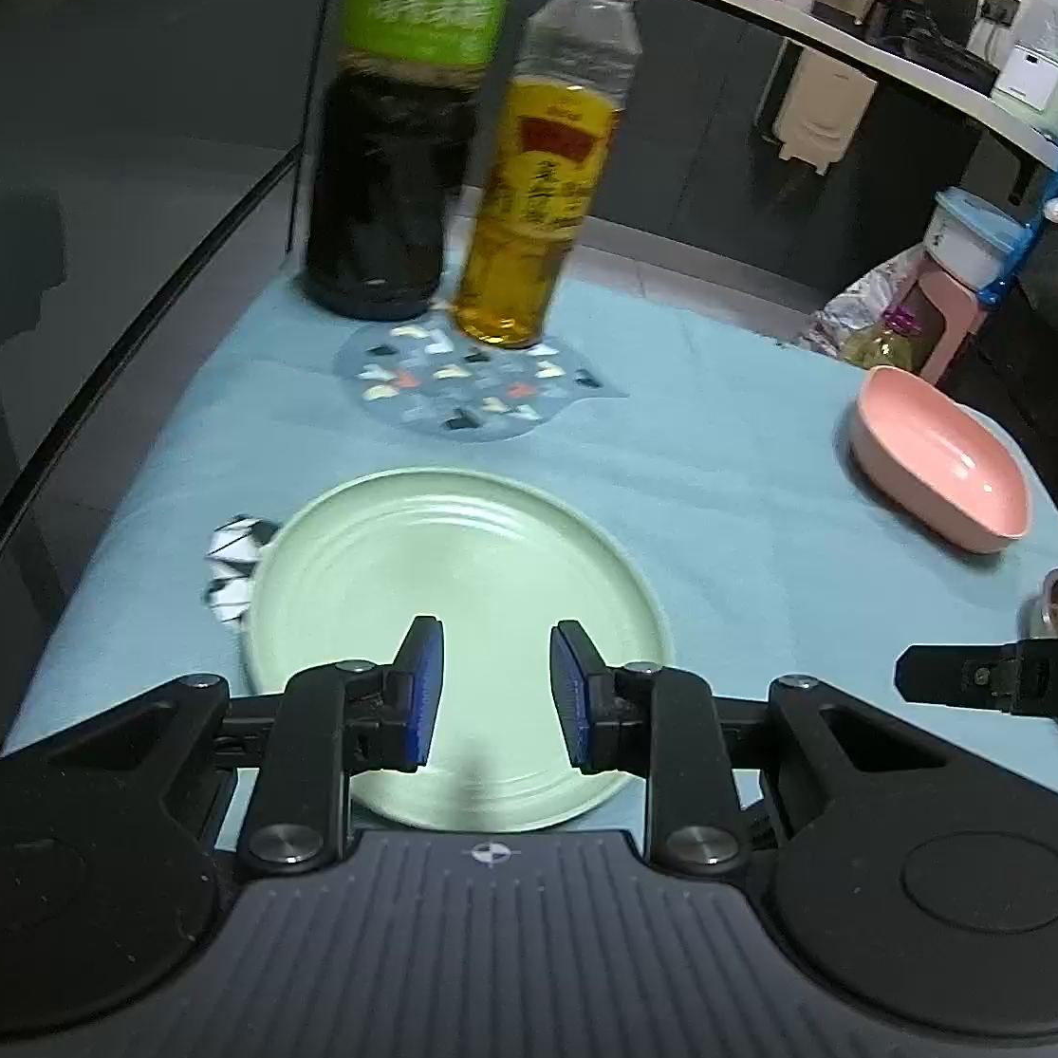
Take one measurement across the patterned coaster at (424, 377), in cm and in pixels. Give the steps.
True size ~ 11.8 cm
Edges: (340, 349), (568, 404)
Size in pixels = sqrt((568 - 340)**2 + (404 - 349)**2) = 235 px
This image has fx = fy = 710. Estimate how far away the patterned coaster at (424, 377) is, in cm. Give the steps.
Depth = focal length * true size / size in pixels = 710 * 11.8 / 235 = 35.7 cm
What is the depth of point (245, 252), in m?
0.709
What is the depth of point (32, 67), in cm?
24.5
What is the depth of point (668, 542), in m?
0.305
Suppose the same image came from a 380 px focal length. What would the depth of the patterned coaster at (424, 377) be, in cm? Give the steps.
Depth = focal length * true size / size in pixels = 380 * 11.8 / 235 = 19.1 cm
